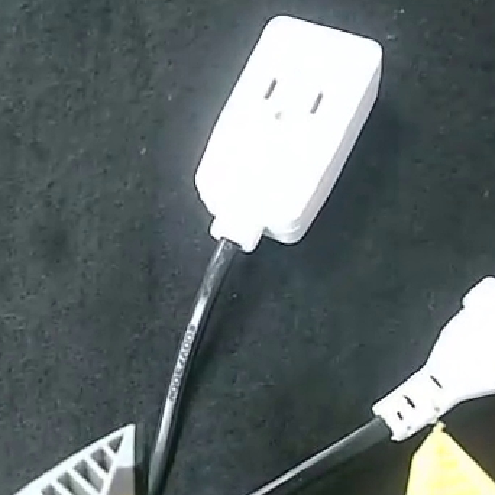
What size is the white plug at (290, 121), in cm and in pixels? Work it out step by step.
True size ≈ 5.5 cm
Endpoints: (232, 241), (335, 30)
Apparent size = sqrt((335 - 232)^2 + (241 - 30)^2) = 235 px
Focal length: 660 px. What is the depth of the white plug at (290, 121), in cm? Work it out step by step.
Distance = focal length * true size / apparent size = 660 * 5.5 / 235 = 15.4 cm
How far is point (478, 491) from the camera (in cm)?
10.4
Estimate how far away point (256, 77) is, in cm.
15.9
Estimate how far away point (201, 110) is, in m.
0.181
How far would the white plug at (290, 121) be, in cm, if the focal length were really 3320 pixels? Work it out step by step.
Distance = focal length * true size / apparent size = 3320 * 5.5 / 235 = 77.7 cm
